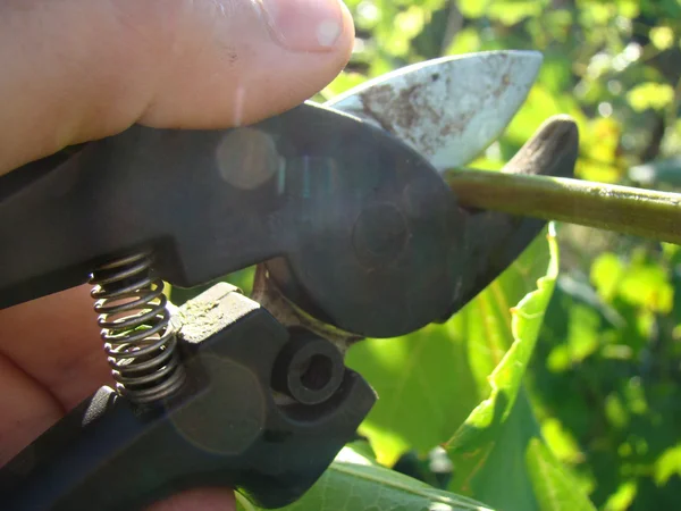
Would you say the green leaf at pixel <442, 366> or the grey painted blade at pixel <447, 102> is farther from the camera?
the green leaf

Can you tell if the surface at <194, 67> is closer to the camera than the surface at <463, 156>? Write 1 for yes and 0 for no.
1

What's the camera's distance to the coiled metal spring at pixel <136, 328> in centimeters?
about 21.1 centimeters

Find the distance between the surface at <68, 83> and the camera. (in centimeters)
about 18.3 centimeters

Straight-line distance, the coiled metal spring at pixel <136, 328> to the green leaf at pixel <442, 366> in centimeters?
about 10.5 centimeters

